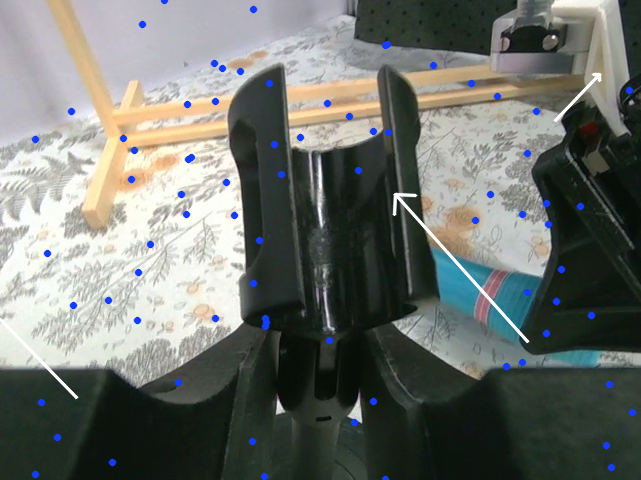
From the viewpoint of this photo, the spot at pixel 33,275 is 36cm away.
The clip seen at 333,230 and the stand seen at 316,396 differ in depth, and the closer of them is the clip.
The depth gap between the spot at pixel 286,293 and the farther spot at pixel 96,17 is 47cm.
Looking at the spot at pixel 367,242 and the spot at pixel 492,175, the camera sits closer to the spot at pixel 367,242.
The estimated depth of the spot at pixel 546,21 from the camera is 18cm.
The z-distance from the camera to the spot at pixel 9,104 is 52cm.
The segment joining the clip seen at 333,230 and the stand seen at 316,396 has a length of 5cm.
